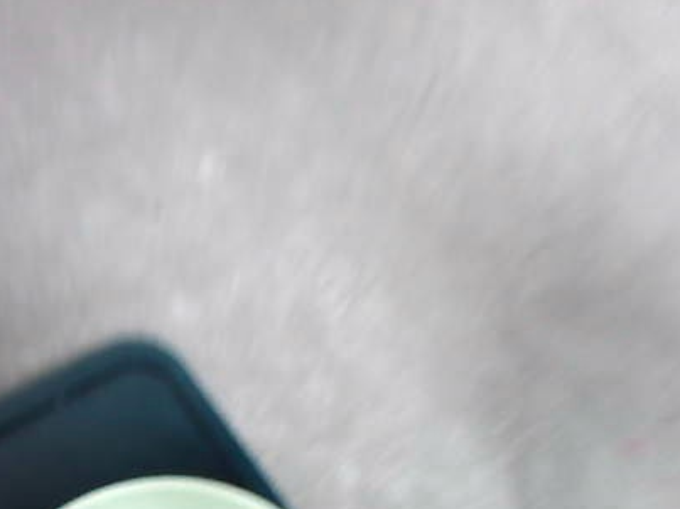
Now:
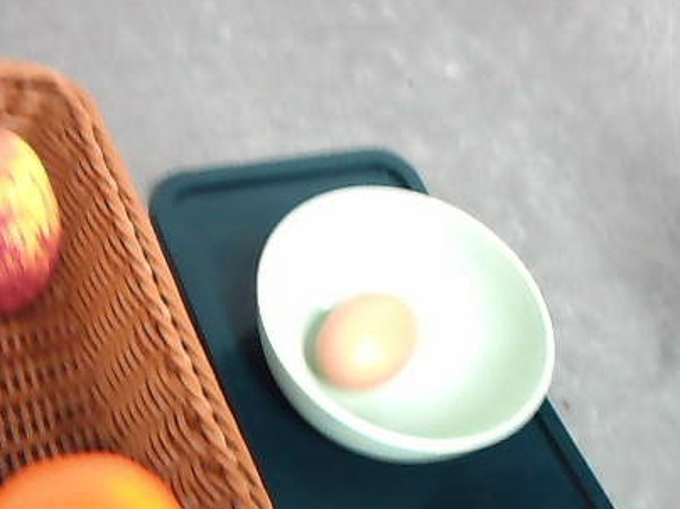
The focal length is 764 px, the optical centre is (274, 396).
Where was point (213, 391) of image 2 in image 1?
out of view
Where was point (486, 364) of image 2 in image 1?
out of view
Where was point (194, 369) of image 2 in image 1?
out of view
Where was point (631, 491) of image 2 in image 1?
out of view
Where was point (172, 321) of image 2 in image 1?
out of view
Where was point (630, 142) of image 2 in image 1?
[441, 207]
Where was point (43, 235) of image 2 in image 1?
out of view
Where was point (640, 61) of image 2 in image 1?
[439, 79]
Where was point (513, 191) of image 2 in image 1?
[309, 332]
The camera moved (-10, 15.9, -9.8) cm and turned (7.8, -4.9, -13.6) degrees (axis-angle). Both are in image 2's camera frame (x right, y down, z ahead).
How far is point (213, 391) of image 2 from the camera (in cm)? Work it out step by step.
Match in image 1: out of view, so can't triangulate
Depth ≈ 29.4 cm
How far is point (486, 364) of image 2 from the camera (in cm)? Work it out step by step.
Match in image 1: out of view, so can't triangulate
Depth ≈ 37.9 cm
